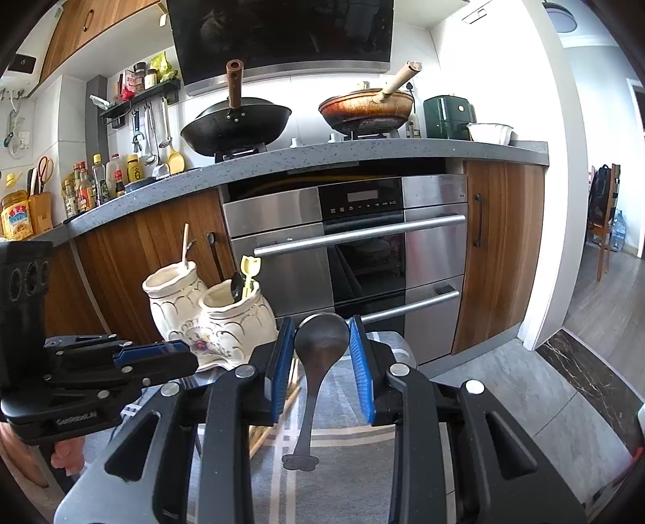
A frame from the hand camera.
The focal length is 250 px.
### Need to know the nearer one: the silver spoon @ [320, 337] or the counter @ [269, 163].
the silver spoon

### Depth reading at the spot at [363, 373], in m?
roughly 0.081 meters

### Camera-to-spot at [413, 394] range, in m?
roughly 0.063 meters

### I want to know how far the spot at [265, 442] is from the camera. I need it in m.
roughly 0.209 meters

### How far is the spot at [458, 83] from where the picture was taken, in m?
roughly 0.807 meters

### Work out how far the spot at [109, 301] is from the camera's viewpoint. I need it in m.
roughly 0.491 meters

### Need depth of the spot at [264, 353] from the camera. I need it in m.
roughly 0.092 meters

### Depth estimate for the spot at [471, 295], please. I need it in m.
roughly 0.663 meters

